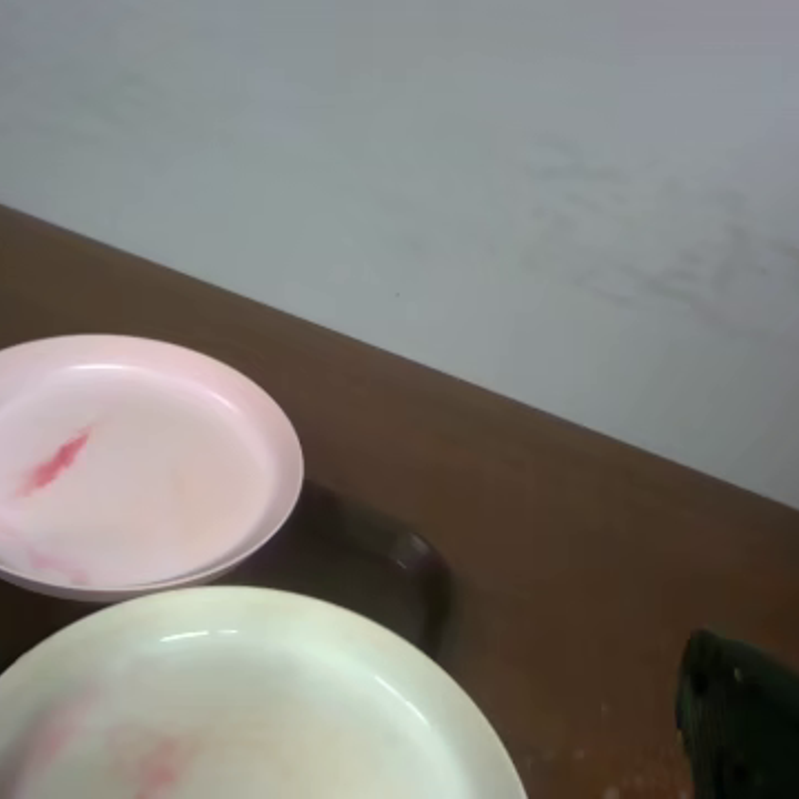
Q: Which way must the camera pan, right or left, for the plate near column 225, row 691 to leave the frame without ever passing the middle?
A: right
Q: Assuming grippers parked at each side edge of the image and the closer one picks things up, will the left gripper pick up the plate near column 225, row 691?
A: yes
